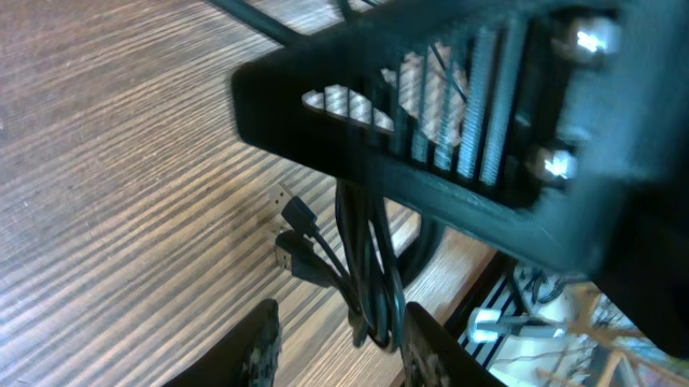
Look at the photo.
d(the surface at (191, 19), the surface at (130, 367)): 17.7 cm
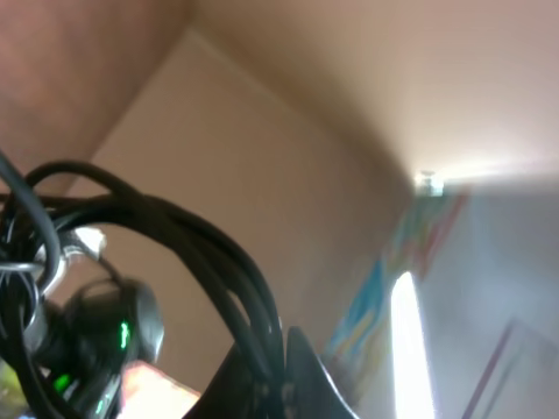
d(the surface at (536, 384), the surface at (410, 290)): 85.6 cm
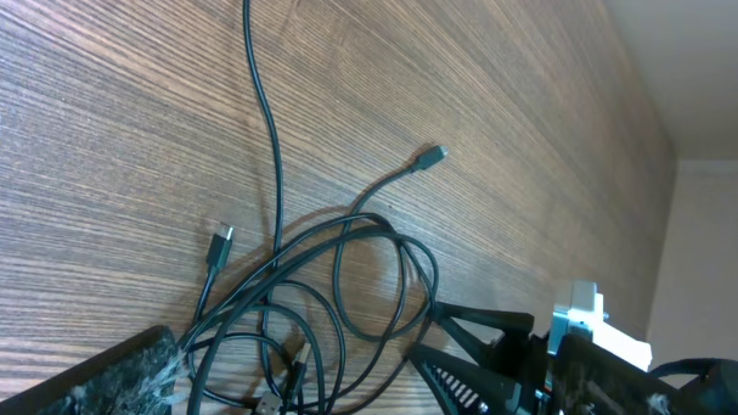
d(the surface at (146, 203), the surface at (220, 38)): 9.2 cm
